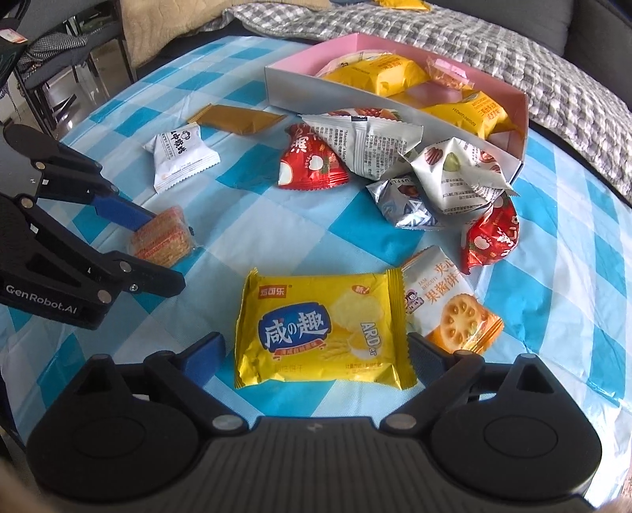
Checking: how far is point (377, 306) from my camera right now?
138 millimetres.
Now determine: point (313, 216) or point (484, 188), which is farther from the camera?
Point (313, 216).
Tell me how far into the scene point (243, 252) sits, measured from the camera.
182 millimetres.
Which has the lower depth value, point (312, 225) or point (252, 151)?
Point (312, 225).
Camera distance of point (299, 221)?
194 millimetres.
